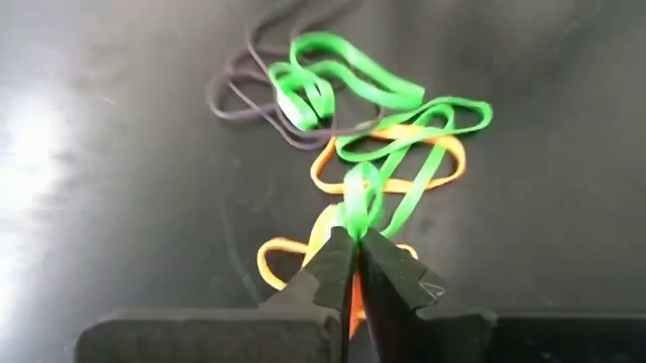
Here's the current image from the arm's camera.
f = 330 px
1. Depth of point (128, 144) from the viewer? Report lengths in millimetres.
The range from the camera to point (128, 144) is 179 mm.
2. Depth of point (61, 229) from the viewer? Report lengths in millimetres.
The range from the camera to point (61, 229) is 171 mm.
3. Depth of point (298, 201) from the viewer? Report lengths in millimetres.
The range from the camera to point (298, 201) is 164 mm.
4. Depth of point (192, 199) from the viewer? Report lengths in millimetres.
The range from the camera to point (192, 199) is 169 mm.
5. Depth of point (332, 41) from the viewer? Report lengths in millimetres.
The range from the camera to point (332, 41) is 178 mm.
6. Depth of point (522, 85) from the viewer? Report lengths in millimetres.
The range from the camera to point (522, 85) is 170 mm.
